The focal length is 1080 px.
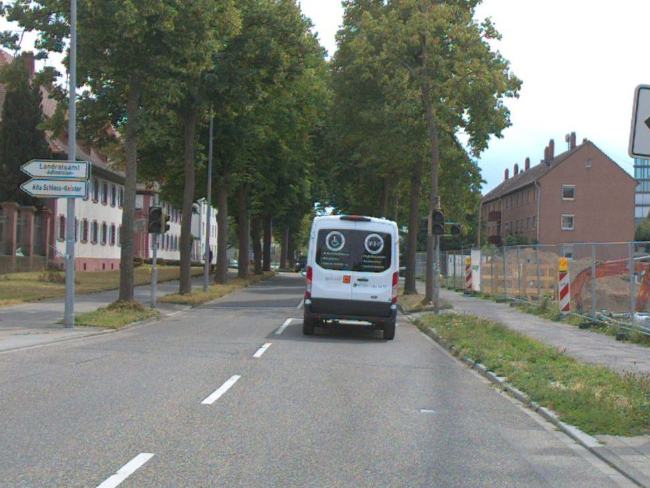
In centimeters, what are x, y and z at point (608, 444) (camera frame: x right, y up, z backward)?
(257, -173, -968)

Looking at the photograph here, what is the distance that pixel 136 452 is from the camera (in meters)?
8.57

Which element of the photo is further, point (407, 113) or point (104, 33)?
point (407, 113)

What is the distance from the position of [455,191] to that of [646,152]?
33.4 meters

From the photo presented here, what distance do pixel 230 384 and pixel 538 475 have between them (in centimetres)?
605

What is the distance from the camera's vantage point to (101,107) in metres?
37.4

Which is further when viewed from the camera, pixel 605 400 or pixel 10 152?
pixel 10 152

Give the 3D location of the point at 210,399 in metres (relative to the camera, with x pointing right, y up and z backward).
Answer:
(-1.25, -1.62, -11.91)

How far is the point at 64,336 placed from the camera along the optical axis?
21.5 metres

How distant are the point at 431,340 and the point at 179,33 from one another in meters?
9.26

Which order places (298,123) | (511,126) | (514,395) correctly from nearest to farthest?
(514,395) < (511,126) < (298,123)

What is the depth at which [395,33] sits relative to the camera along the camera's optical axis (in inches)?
1383

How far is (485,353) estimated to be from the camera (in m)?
17.9

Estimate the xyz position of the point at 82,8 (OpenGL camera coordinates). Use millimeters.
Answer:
(-5667, 5241, -25755)

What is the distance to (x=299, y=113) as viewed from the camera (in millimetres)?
62649

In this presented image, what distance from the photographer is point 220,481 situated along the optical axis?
7.62m

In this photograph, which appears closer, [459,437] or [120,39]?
[459,437]

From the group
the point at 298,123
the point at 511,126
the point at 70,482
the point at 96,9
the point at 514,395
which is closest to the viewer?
the point at 70,482

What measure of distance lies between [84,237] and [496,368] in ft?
213

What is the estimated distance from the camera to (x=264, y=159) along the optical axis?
6296 cm

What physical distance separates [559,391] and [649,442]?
9.00 ft

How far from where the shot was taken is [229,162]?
51.8 m

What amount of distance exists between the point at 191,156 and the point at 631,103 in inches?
1195
